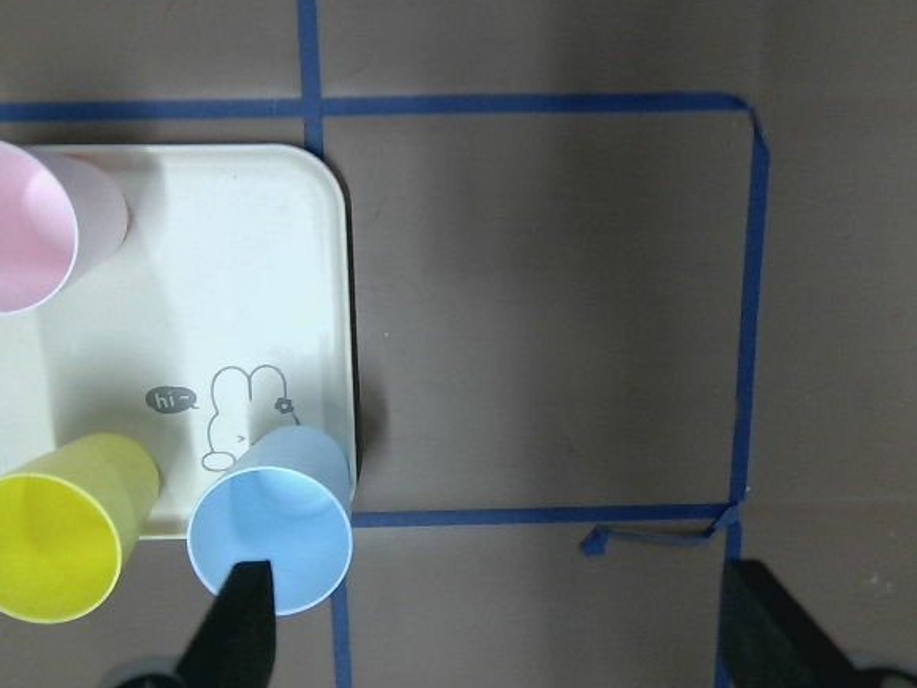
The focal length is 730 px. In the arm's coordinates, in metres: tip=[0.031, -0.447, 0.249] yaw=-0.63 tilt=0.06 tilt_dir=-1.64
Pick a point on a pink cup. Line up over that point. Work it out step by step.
Pink cup: at (29, 219)
Going straight down, the gripper lands at: (458, 338)
Gap right in the image ~ -0.221 m
Gap up in the image ~ 0.072 m
Image right, in the arm's axes = (cos(yaw), sin(yaw)) = (cos(-0.63), sin(-0.63)) = (0.808, -0.589)
Image up, in the arm's axes = (-sin(yaw), cos(yaw)) = (0.589, 0.808)
Move = gap right * image right + gap up * image up = -0.221 * (0.808, -0.589) + 0.072 * (0.589, 0.808) = (-0.136, 0.188) m
New position = tip + move = (0.031, -0.447) + (-0.136, 0.188) = (-0.105, -0.259) m
Length of the move = sqrt((-0.136)**2 + 0.188**2) = 0.232 m
Lined up before the move (within 0.02 m)? 0.232 >= 0.02, so no
